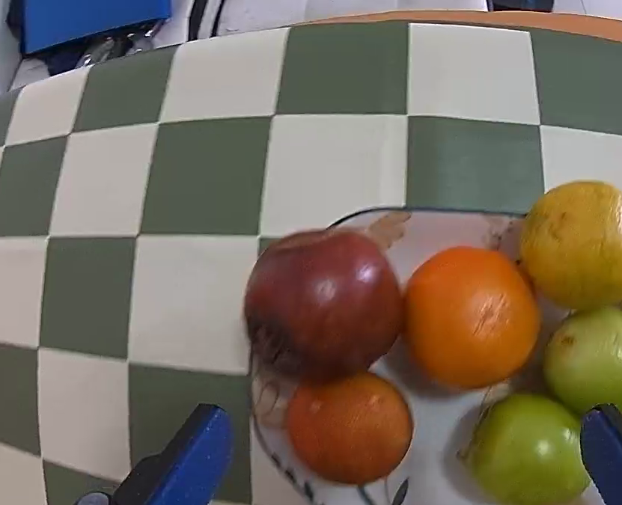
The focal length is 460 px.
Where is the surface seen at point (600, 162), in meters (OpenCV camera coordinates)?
(0.169, -0.057, 0.230)

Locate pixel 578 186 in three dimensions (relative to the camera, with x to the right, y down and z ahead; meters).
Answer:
(0.110, -0.029, 0.167)

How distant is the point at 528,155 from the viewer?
239 millimetres

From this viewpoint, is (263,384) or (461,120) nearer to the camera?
(263,384)

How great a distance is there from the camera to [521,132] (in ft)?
0.796

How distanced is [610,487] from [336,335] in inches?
4.20

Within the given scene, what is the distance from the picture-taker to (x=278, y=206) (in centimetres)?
25.8

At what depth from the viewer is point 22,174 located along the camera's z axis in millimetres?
303

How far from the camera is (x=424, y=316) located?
0.183 m

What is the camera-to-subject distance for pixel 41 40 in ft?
2.176

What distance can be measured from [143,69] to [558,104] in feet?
0.923

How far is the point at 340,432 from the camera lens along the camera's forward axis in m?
0.171

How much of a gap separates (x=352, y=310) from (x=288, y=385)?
0.069 metres

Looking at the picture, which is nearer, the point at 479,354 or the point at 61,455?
the point at 479,354

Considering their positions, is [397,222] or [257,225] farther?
[257,225]

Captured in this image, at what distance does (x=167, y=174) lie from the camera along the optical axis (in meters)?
0.276

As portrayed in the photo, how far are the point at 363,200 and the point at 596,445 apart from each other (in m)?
0.182
